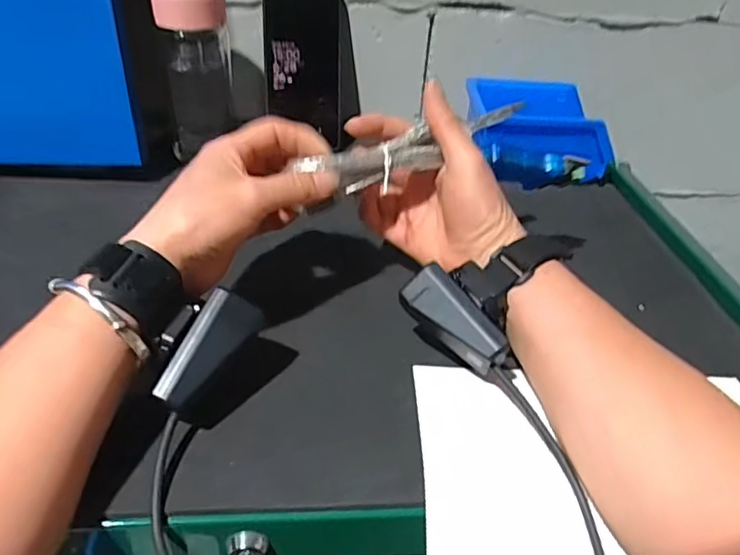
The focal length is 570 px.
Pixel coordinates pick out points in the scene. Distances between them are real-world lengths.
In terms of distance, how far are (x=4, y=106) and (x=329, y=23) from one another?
46.1cm

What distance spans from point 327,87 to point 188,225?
345 mm

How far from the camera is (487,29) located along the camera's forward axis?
0.611 meters

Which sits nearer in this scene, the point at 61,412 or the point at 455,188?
the point at 61,412

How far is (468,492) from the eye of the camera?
12.21 inches

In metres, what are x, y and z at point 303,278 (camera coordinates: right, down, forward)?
(-0.051, 0.001, 0.436)

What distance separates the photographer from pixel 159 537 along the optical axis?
26.8cm

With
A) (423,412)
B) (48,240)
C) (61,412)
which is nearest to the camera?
(61,412)

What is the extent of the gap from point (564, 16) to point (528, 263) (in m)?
0.392

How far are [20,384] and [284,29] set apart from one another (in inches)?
17.53

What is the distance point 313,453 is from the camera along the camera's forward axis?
0.310m

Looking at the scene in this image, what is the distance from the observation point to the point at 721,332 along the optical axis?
403 mm

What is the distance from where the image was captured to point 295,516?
281 mm

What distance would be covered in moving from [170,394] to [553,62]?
55.5 cm

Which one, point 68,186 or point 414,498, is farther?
point 68,186

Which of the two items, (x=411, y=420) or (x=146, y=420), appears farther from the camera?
(x=411, y=420)

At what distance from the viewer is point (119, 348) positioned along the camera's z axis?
275 millimetres

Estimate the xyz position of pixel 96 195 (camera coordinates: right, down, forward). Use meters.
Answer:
(-0.245, -0.074, 0.506)

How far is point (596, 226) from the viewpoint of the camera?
514 mm

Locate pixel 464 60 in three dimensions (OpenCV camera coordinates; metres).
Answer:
(0.105, -0.239, 0.628)

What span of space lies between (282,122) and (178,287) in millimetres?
132

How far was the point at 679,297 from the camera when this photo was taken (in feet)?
1.388

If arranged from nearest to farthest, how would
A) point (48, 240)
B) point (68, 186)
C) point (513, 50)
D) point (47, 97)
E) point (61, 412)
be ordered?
point (61, 412)
point (48, 240)
point (68, 186)
point (513, 50)
point (47, 97)
